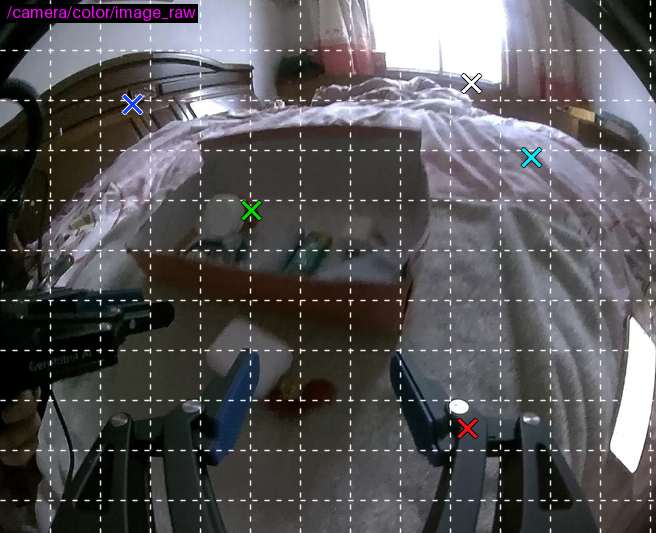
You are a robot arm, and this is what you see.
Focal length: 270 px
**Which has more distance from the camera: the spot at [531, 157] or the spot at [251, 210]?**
The spot at [531, 157].

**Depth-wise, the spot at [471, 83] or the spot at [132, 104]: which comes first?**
The spot at [132, 104].

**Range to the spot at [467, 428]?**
58 mm.

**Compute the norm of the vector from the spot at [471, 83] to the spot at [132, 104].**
2569 mm.

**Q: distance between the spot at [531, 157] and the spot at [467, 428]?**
492 mm.

